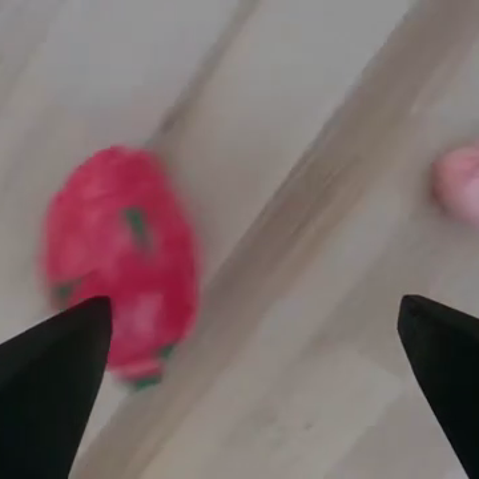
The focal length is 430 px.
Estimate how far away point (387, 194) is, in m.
0.159
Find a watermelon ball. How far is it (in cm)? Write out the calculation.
Position in the image: (120, 241)
Edge pixels: (75, 170), (167, 355)
Apparent size = √((167 − 75)² + (355 − 170)²) = 207 px
Actual size ≈ 6.1 cm
Depth = focal length × actual size ÷ apparent size = 430 × 6.1 ÷ 207 = 12.7 cm
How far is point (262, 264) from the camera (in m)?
0.164
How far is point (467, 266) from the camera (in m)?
0.168
